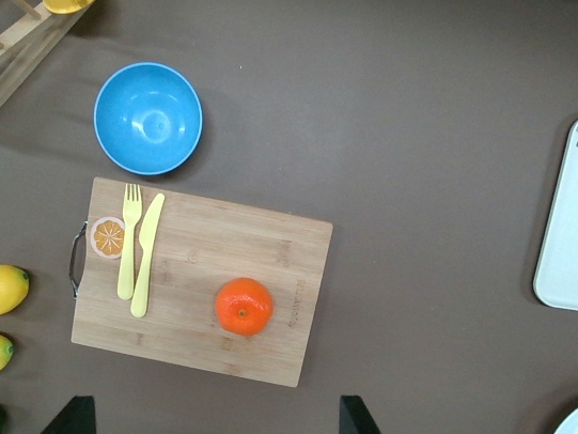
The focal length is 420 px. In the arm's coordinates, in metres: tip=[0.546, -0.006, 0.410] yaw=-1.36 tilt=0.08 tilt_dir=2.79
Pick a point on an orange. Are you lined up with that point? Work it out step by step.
Orange: at (245, 307)
Going straight down, the gripper lands at: (250, 247)
Error right in the image ~ -0.006 m
Error up in the image ~ -0.066 m
Image right, in the arm's axes = (cos(yaw), sin(yaw)) = (cos(-1.36), sin(-1.36)) = (0.209, -0.978)
Image up, in the arm's axes = (-sin(yaw), cos(yaw)) = (0.978, 0.209)
Move = error right * image right + error up * image up = -0.006 * (0.209, -0.978) + (-0.066) * (0.978, 0.209) = (-0.066, -0.008) m
New position = tip + move = (0.546, -0.006) + (-0.066, -0.008) = (0.480, -0.014) m
Distance to move = sqrt((-0.066)**2 + (-0.008)**2) = 0.066 m
Lined up (within 0.02 m)? 0.066 >= 0.02, so no
